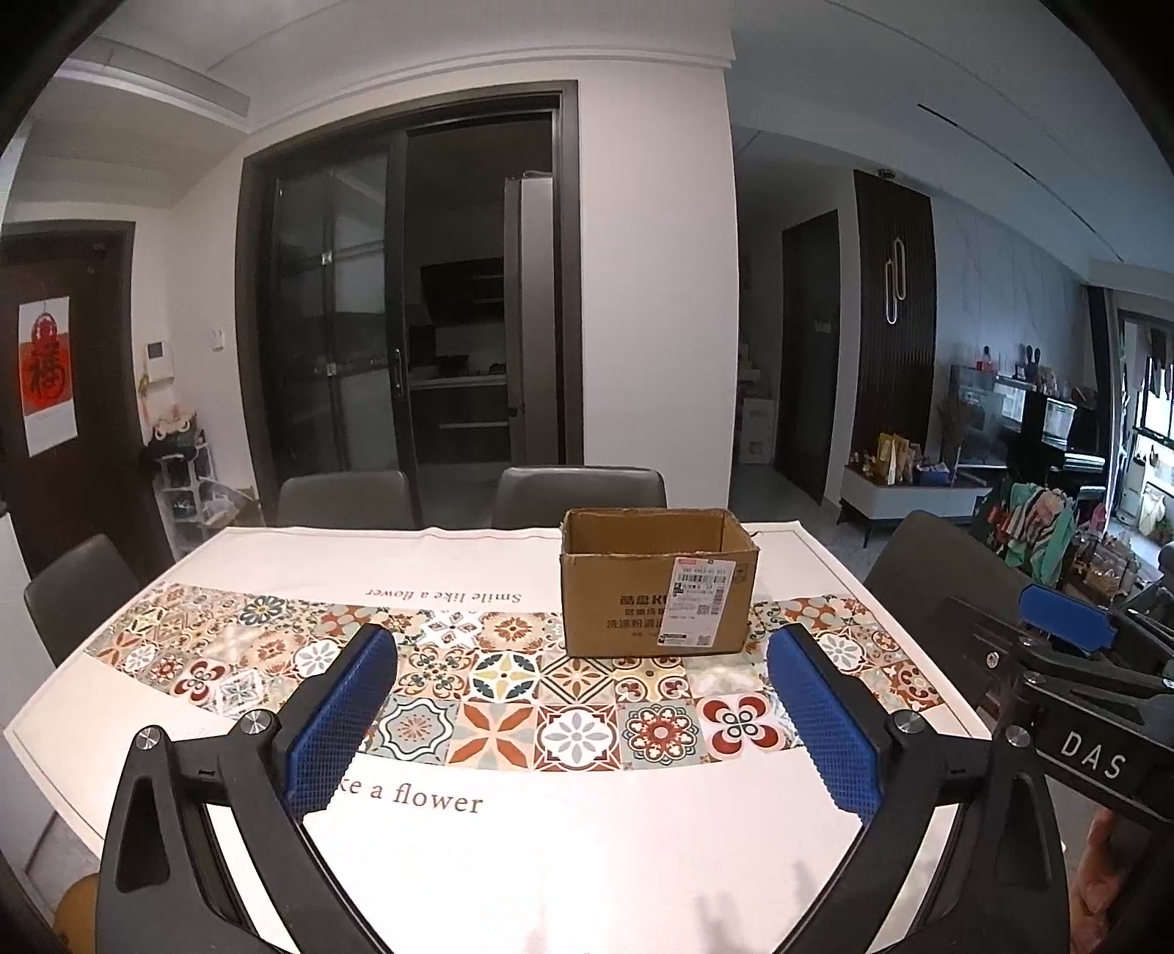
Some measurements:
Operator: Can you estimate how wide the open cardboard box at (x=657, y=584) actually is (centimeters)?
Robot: 23.0cm.
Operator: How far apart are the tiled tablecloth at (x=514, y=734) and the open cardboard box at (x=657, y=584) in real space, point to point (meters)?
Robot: 0.233m.
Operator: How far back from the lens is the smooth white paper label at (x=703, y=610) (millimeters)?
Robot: 518mm.
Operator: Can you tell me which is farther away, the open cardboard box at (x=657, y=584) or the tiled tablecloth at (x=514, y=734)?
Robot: The open cardboard box.
